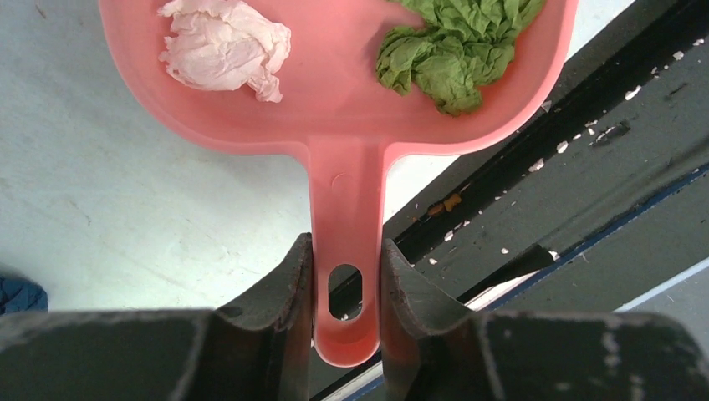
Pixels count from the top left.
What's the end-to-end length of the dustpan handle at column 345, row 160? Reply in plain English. 81 mm end to end.
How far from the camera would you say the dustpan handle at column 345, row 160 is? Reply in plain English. I'd say 120 mm.
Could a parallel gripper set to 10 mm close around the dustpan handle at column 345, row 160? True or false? false
